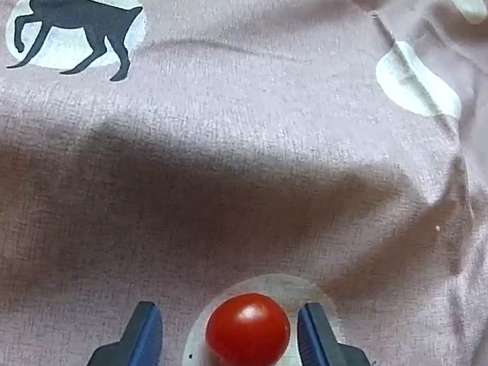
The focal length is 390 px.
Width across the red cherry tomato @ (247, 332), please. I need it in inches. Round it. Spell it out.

one inch

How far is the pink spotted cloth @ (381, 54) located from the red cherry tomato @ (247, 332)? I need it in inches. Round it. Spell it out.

eight inches

